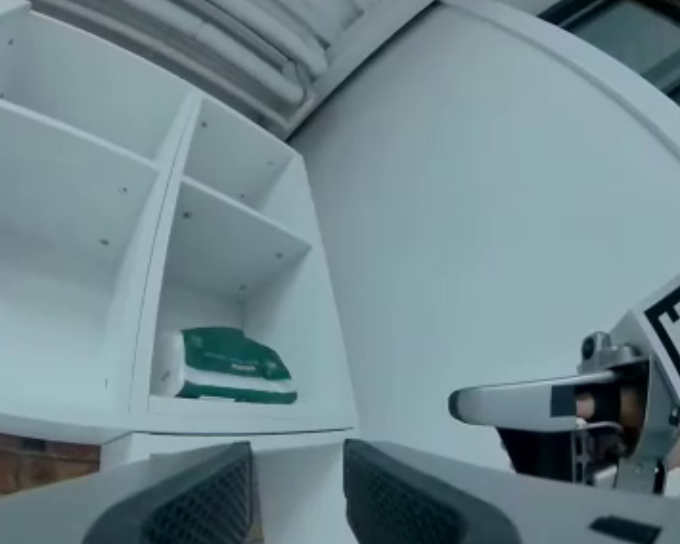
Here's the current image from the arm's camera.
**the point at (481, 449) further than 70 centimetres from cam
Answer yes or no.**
no

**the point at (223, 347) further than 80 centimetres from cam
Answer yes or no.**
no

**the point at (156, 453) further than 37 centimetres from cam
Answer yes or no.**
no

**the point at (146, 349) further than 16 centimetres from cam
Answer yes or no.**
yes

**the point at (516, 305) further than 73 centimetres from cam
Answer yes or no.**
no

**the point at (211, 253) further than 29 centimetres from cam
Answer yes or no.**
yes

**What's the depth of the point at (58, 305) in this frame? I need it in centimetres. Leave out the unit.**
32.7

